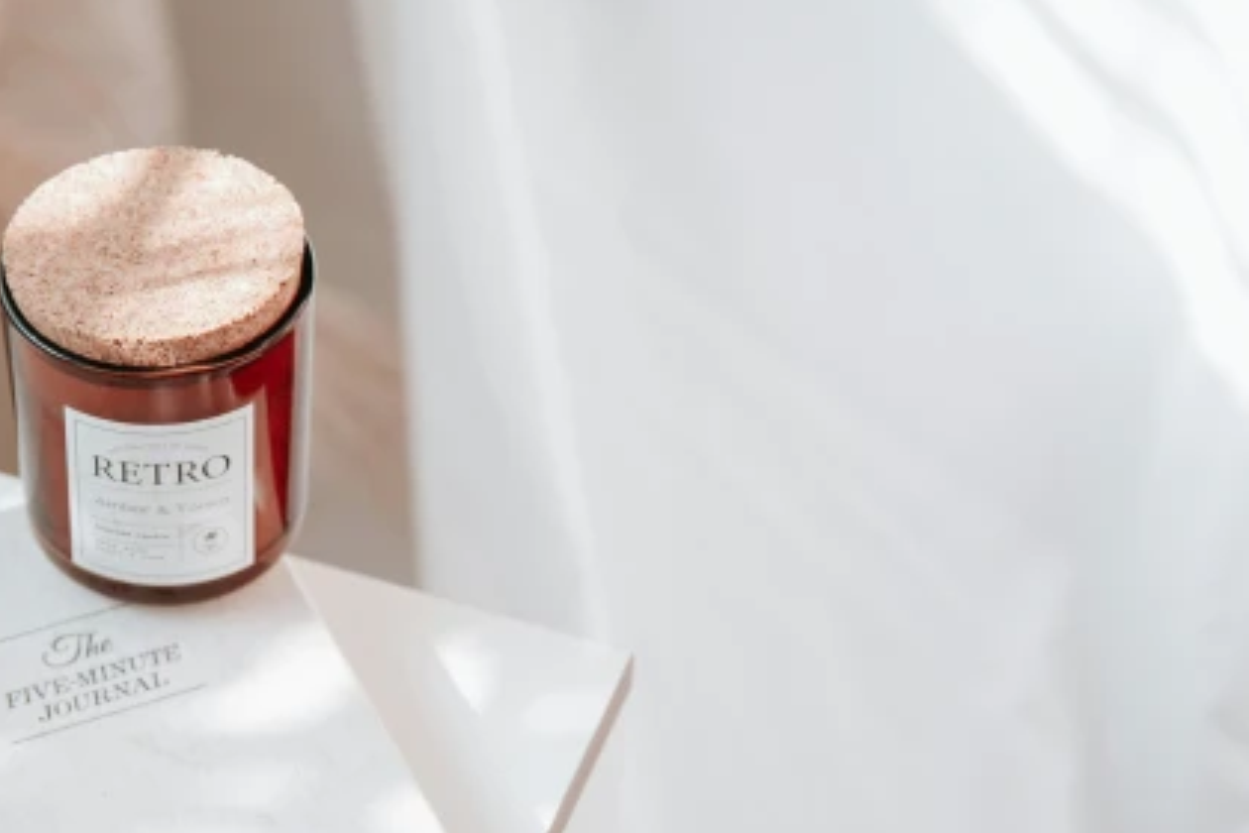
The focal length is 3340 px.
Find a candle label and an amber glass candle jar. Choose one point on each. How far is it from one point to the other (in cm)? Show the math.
Candle label: pixel (162, 498), depth ≈ 88.7 cm
Amber glass candle jar: pixel (159, 370), depth ≈ 85.4 cm
Difference in the image plane ≈ 3.3 cm
Depth difference = 88.7 - 85.4 = 3.3 cm
Straight-line distance = √(difference in the image plane² + depth difference²) = √(3.3² + 3.3²) = 4.7 cm
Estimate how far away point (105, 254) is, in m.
0.869
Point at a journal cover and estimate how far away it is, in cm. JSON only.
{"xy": [153, 828], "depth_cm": 87.6}
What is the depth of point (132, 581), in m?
0.915
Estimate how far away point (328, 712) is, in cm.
90.5
